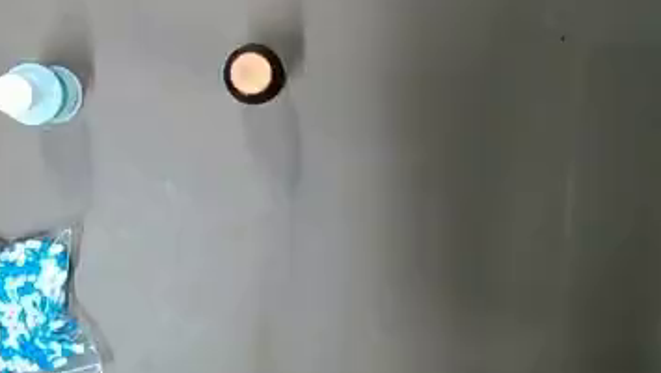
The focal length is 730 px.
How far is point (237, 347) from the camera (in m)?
0.624
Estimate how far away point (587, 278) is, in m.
0.611
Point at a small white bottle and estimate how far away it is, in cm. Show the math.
Location: (36, 96)
Edges: (37, 64), (37, 125)
Apparent size = 125 - 64 = 61 px
Physical size ≈ 4.6 cm
Distance from the camera = focal length × physical size / apparent size = 730 × 4.6 / 61 = 55.0 cm
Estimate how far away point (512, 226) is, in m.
0.608
